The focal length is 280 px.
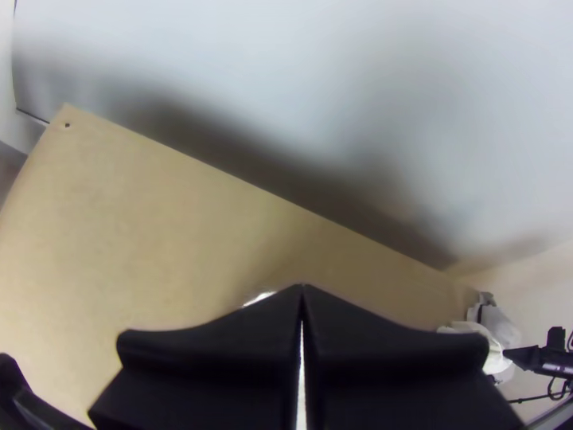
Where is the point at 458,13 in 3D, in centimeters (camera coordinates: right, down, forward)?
(23.6, -28.8, 24.9)

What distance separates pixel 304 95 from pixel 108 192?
34.4 centimetres

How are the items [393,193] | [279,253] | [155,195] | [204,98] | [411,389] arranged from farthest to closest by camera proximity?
[393,193]
[204,98]
[279,253]
[155,195]
[411,389]

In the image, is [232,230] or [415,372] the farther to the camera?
[232,230]

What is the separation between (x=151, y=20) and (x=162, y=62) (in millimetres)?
88

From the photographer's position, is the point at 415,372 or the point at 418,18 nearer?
the point at 415,372

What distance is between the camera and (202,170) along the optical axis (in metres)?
0.316

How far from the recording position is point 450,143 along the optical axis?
46.8cm

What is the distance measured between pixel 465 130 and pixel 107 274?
595 mm

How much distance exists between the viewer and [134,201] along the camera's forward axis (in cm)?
25.5

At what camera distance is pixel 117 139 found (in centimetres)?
26.3

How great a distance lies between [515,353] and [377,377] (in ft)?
1.894

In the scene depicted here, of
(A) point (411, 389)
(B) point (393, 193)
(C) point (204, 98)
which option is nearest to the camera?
(A) point (411, 389)

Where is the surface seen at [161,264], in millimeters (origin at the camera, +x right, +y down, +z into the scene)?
(-125, 48, 249)

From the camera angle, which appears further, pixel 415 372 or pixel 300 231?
pixel 300 231

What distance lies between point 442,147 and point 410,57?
0.722ft

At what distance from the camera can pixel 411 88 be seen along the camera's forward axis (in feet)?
1.266

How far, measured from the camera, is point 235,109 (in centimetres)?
48.4

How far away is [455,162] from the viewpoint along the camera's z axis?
50.7 centimetres

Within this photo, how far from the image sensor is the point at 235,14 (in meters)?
0.321

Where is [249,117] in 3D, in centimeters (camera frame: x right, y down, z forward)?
(-7.2, -18.6, 49.8)

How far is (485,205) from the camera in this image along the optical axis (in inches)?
24.53

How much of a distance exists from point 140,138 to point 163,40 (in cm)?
22.1
